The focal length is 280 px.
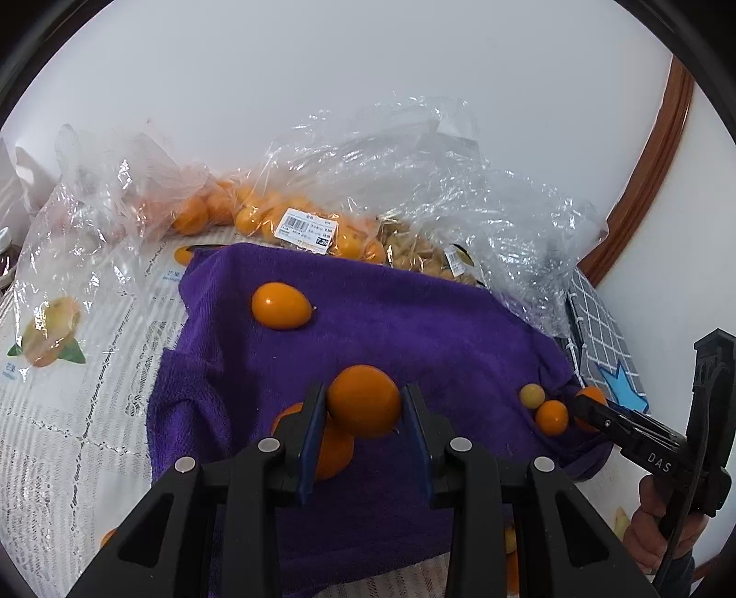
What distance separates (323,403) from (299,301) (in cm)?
9.7

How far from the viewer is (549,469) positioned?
6.1 centimetres

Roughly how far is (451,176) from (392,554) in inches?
14.46

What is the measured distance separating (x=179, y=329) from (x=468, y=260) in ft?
0.98

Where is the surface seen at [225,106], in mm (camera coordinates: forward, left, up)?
(239, 168, 257)

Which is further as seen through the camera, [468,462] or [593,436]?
[593,436]

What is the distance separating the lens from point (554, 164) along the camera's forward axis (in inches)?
14.21

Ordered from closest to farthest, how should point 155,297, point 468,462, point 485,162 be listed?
point 468,462 < point 155,297 < point 485,162

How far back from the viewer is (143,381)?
129mm

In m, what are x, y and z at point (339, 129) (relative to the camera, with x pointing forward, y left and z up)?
(0.279, 0.029, 0.225)

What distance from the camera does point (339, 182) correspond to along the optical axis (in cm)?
29.7

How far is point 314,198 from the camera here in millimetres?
288

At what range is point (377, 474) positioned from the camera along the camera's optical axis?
0.14 meters

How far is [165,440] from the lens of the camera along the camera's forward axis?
8.9cm

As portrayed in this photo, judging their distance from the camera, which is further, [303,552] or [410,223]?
[410,223]

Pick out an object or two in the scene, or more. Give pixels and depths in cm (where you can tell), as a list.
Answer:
- purple towel [391, 322]: 24.6 cm
- white wall [322, 69]
- smooth fruit [364, 400]: 11.1 cm

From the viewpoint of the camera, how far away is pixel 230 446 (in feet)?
0.37

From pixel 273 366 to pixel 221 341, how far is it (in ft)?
0.13
